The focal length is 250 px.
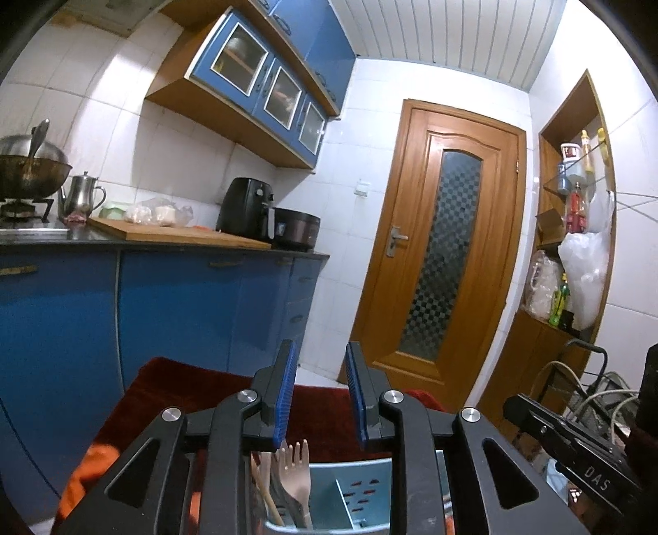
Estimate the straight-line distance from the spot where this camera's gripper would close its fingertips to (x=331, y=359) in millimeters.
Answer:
1551

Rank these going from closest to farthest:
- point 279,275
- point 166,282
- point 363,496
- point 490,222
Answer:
point 363,496, point 166,282, point 279,275, point 490,222

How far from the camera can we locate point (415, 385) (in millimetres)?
1420

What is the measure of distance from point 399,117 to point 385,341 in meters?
1.427

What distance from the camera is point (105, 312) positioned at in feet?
1.325

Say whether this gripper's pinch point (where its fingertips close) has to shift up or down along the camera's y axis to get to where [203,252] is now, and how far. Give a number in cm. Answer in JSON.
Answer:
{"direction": "up", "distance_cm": 11.8}

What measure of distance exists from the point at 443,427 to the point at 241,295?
0.900 meters

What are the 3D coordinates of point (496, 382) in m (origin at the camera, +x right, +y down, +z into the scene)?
(0.921, 0.533, 1.044)

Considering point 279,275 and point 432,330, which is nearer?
point 279,275

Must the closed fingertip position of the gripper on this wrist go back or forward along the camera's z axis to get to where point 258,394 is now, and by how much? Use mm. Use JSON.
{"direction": "back", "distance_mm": 52}

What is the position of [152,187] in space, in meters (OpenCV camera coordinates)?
(-0.734, -0.403, 0.856)

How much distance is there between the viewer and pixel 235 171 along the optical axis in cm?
129.7

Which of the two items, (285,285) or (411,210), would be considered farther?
(411,210)

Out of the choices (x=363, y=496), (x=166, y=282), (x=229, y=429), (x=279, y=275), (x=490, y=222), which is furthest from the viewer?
(x=490, y=222)

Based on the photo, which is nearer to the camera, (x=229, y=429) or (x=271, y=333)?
(x=229, y=429)

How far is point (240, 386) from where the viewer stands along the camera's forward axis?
39.0 centimetres

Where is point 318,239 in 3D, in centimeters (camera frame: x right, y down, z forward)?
(-3.0, -26.3, 157.9)

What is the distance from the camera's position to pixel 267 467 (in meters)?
0.135

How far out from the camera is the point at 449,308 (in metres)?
1.346

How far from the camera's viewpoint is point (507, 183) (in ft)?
3.767

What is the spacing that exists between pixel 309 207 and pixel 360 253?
0.446 m

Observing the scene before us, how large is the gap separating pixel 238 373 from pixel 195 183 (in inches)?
36.22

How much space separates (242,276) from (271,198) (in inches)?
18.89

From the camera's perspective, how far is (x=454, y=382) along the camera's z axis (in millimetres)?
1330

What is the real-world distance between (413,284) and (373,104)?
122.0 cm

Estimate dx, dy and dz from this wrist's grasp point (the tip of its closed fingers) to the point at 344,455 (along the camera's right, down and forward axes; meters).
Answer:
(0.029, 0.205, 0.161)

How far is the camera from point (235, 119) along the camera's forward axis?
2.940 feet
